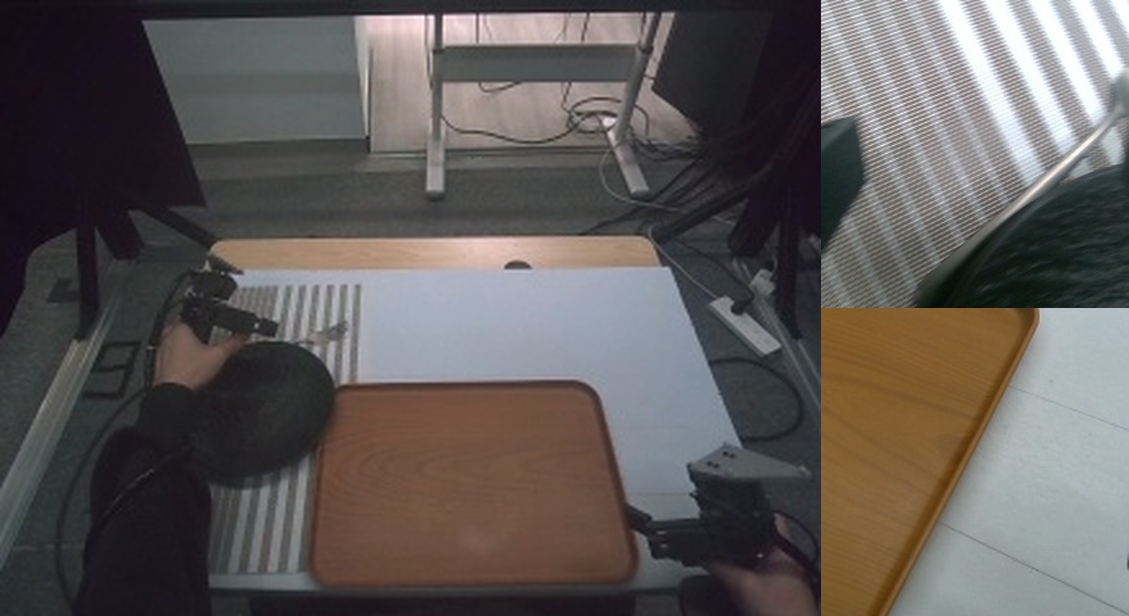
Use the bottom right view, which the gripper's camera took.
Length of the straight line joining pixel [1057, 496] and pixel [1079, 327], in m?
~0.125 m
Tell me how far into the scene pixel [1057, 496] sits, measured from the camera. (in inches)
~7.9 in
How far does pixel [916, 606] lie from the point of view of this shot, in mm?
~164 mm
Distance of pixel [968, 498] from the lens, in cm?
~19.3 cm
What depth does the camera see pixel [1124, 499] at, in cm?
~20.6 cm
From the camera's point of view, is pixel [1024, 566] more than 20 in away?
No
